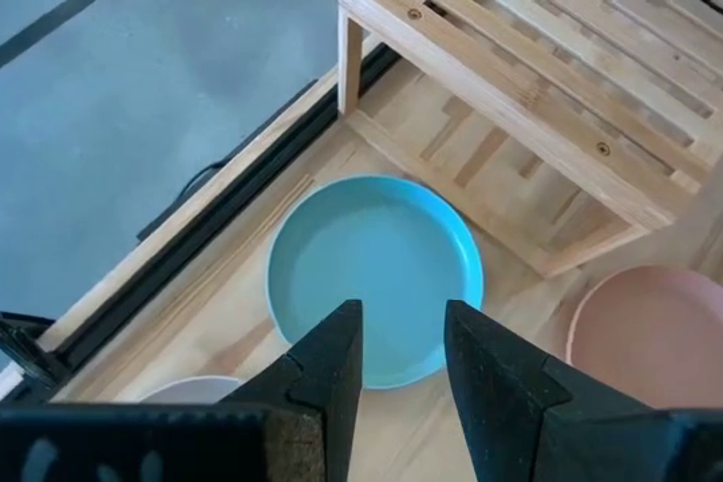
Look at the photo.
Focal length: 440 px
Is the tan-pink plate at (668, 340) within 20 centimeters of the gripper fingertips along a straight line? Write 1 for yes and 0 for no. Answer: 0
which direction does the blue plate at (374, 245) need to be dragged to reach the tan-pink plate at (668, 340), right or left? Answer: right
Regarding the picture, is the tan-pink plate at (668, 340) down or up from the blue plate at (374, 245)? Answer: down
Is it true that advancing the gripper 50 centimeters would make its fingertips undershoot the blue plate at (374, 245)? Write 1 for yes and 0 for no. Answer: 0
